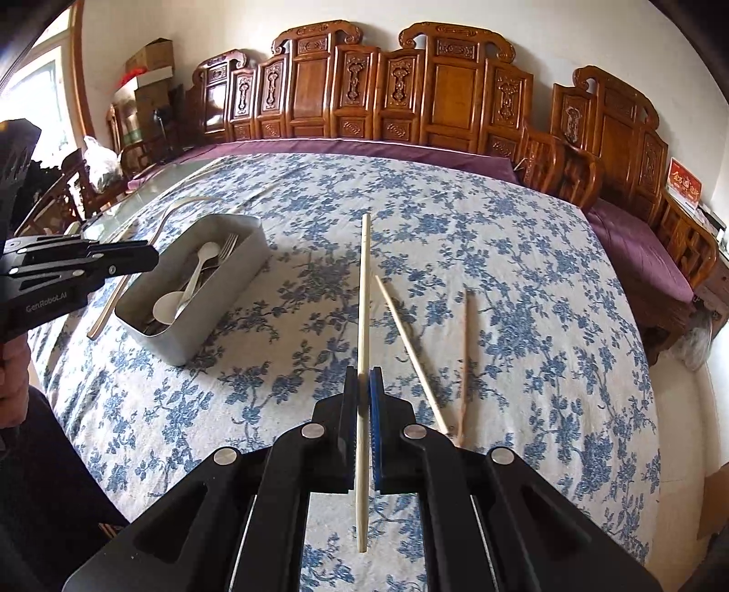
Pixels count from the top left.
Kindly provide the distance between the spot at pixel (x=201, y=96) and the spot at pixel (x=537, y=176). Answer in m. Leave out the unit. 1.983
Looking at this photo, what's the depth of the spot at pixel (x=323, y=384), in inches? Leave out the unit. 9.5
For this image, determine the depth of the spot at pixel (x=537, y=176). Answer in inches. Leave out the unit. 27.0
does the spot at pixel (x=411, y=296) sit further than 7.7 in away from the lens Yes.
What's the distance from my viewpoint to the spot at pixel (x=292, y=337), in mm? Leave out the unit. 275
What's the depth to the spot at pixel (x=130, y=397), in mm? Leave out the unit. 217
